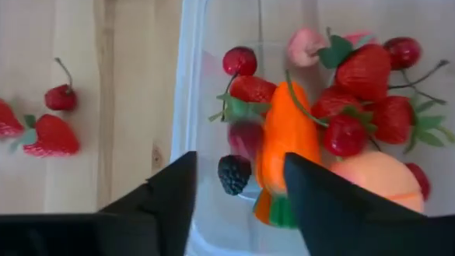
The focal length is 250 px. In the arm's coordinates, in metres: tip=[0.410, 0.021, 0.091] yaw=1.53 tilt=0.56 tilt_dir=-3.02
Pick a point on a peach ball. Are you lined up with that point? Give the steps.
Peach ball: pixel (379, 173)
Where the gripper would land: (242, 165)
Error right in the image ≈ 0.072 m
Error up in the image ≈ -0.005 m
Image right, in the arm's axes = (cos(yaw), sin(yaw)) = (cos(1.53), sin(1.53)) = (0.041, 0.999)
Image up, in the arm's axes = (-sin(yaw), cos(yaw)) = (-0.999, 0.041)
Move = error right · image right + error up · image up = 0.072 · (0.041, 0.999) + (-0.005) · (-0.999, 0.041) = (0.008, 0.072) m
Goal = tip + move = (0.410, 0.021) + (0.008, 0.072) = (0.418, 0.093) m
Distance to move = √(0.008² + 0.072²) = 0.072 m
Lined up (within 0.02 m)? 0.072 ≥ 0.02, so no
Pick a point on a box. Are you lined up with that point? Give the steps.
Box: pixel (325, 186)
Where the gripper would land: (242, 165)
Error right in the image ≈ 0.024 m
Error up in the image ≈ -0.008 m
Image right, in the arm's axes = (cos(yaw), sin(yaw)) = (cos(1.53), sin(1.53)) = (0.041, 0.999)
Image up, in the arm's axes = (-sin(yaw), cos(yaw)) = (-0.999, 0.041)
Move = error right · image right + error up · image up = 0.024 · (0.041, 0.999) + (-0.008) · (-0.999, 0.041) = (0.009, 0.024) m
Goal = tip + move = (0.410, 0.021) + (0.009, 0.024) = (0.419, 0.045) m
Distance to move = √(0.009² + 0.024²) = 0.026 m
Lined up (within 0.02 m)? 0.026 ≥ 0.02, so no
